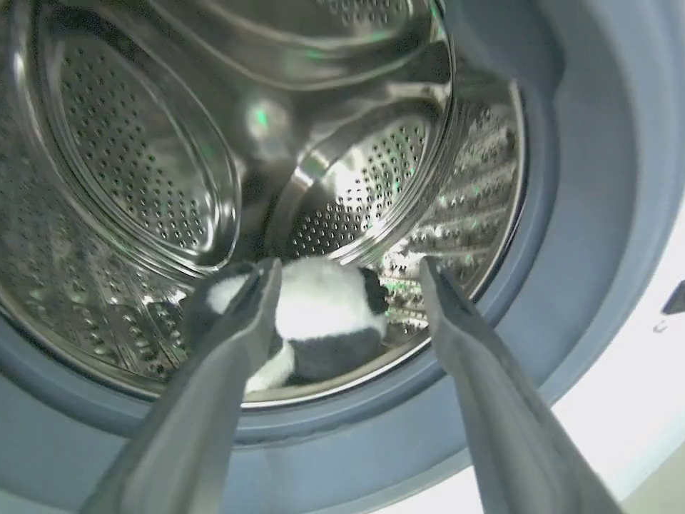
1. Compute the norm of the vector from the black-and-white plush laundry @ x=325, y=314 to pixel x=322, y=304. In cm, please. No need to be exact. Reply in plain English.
distance from the black-and-white plush laundry @ x=325, y=314 to pixel x=322, y=304 is roughly 1 centimeter
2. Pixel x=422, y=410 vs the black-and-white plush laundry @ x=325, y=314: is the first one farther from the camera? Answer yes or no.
No
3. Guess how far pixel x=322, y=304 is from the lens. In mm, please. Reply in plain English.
Pixel x=322, y=304 has a depth from the camera of 360 millimeters.
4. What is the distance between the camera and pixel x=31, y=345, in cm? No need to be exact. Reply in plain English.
The estimated depth of pixel x=31, y=345 from the camera is 19 centimeters.
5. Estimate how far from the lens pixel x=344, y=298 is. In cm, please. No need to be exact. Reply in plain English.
The camera is separated from pixel x=344, y=298 by 37 centimeters.
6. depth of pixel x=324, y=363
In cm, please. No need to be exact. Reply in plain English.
The camera sees pixel x=324, y=363 at a depth of 34 centimeters.
